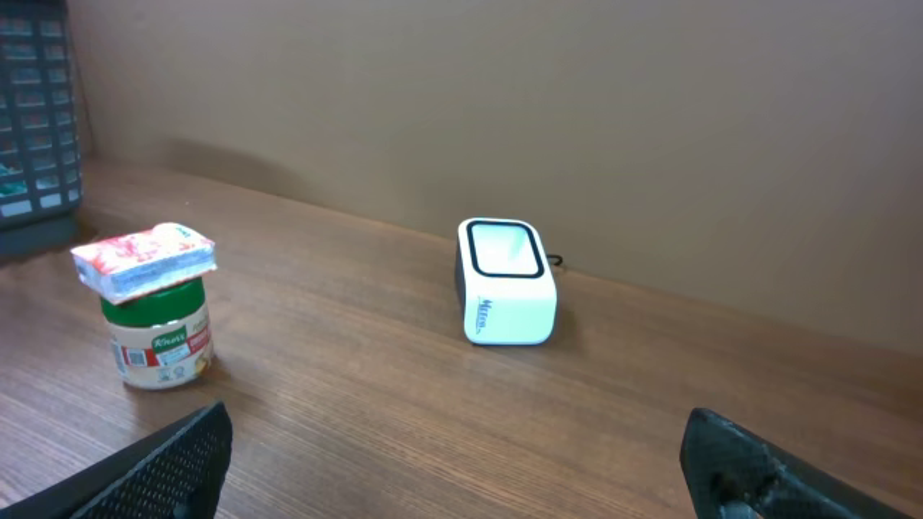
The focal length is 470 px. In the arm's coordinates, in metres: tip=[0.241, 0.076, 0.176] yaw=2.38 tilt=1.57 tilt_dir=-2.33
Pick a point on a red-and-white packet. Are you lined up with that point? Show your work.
Red-and-white packet: pixel (144, 258)
Spot straight below the gripper: below the image
Gap right in the image ≈ -0.202 m
Gap up in the image ≈ 0.208 m
Image right, in the arm's axes = (cos(yaw), sin(yaw)) = (cos(2.38), sin(2.38)) = (-0.724, 0.690)
Image up, in the arm's axes = (-sin(yaw), cos(yaw)) = (-0.690, -0.724)
Move = gap right * image right + gap up * image up = -0.202 * (-0.724, 0.690) + 0.208 * (-0.690, -0.724) = (0.003, -0.290) m
Target = tip + move = (0.241, 0.076) + (0.003, -0.290) = (0.244, -0.214) m
Distance to move = sqrt(0.003^2 + (-0.290)^2) = 0.290 m
Lined up (within 0.02 m)? 0.290 >= 0.02, so no
